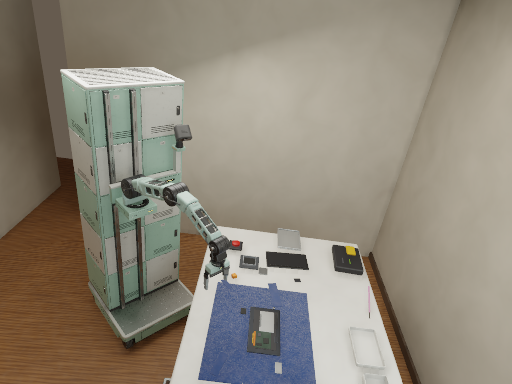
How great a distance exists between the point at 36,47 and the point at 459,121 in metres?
3.690

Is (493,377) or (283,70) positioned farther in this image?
(283,70)

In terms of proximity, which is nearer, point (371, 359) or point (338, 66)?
point (371, 359)

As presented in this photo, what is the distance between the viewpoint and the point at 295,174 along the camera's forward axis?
10.757 ft

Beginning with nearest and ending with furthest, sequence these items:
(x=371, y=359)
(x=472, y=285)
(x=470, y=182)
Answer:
(x=371, y=359) → (x=472, y=285) → (x=470, y=182)

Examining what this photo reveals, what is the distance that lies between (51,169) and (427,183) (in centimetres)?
374.0

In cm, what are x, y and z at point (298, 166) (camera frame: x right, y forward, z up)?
(38.5, 323.9, 23.1)

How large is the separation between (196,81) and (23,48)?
1675 mm

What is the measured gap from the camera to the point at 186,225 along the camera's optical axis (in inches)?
142.15

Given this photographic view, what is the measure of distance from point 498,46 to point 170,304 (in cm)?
268.1

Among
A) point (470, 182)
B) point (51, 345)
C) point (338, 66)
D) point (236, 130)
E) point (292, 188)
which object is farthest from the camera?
point (292, 188)

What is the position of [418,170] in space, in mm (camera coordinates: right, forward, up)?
(1300, 2862, 172)

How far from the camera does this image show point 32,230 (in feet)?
11.144

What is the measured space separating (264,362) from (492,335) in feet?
3.847

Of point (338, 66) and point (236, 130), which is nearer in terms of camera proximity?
point (338, 66)

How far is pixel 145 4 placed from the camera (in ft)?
8.755

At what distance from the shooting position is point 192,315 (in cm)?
183.5

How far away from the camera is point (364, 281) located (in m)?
2.228

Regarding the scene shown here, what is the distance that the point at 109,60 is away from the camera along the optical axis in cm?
287.5

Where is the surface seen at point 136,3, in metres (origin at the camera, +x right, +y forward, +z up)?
(-0.891, 2.668, 1.406)

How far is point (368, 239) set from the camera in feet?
11.757

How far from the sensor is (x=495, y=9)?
2142 mm

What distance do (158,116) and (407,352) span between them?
2386mm
